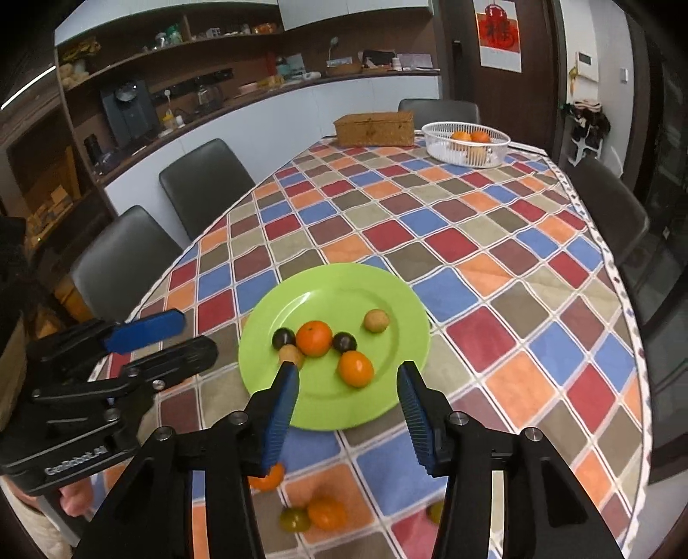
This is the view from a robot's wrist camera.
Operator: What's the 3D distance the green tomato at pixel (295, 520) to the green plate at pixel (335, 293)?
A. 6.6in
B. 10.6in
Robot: B
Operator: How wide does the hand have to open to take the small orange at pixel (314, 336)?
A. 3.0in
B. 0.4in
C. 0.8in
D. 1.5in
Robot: D
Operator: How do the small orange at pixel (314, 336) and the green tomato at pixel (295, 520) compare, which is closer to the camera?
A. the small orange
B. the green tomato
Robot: B
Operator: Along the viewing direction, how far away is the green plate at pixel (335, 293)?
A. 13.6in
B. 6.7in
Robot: A
